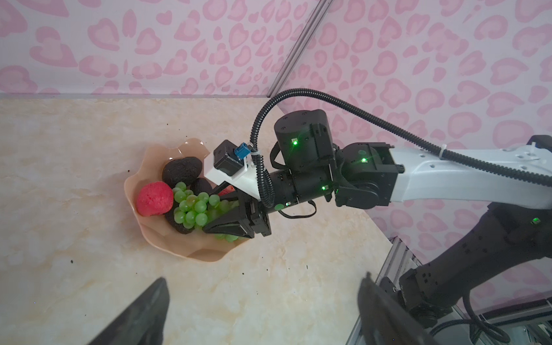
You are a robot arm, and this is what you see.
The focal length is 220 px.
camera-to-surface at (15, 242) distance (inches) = 10.9
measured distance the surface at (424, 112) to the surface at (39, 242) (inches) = 36.0
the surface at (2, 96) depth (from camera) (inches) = 14.8
